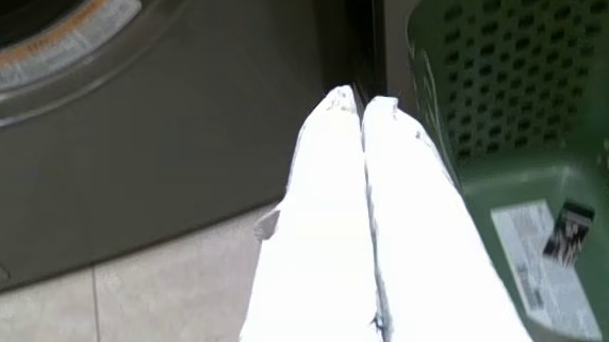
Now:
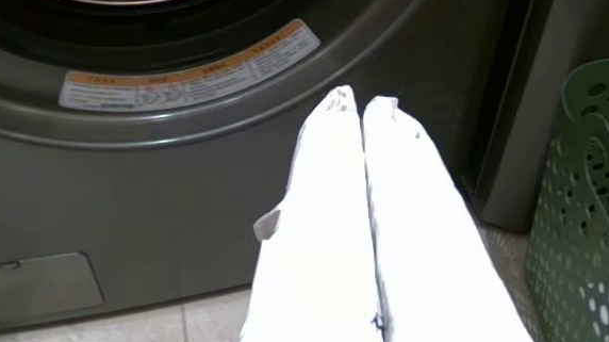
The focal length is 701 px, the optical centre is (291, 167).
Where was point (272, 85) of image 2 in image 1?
[104, 52]
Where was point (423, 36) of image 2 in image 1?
out of view
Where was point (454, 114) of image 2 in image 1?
[313, 53]
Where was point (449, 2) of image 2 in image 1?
out of view
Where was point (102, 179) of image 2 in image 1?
out of view
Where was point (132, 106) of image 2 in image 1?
out of view
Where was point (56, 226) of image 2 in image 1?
out of view
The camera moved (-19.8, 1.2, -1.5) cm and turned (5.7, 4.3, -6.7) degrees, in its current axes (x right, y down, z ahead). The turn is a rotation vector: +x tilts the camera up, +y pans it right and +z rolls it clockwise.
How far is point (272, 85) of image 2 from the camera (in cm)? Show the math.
Same point in image 1: (104, 52)
Lens distortion: small
With the camera's turn undone = (104, 52) rotated by (-5.7, -4.3, 6.7) degrees = (60, 97)
Disparity in x = 60 - 272 = -212 px
Pixels from centre = 60 - 291 = -231 px
Depth = (focal length · move right - pixels from centre · move ahead) / disparity = (701 · (-19.8) - (-231) · (-1.5)) / (-212) = (-13879.8 - 346.5) / (-212) = -14226.3 / (-212) = 67.1 cm
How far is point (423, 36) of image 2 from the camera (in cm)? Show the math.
Same point in image 1: out of view, so can't triangulate
Estimated depth ≈ 65.6 cm
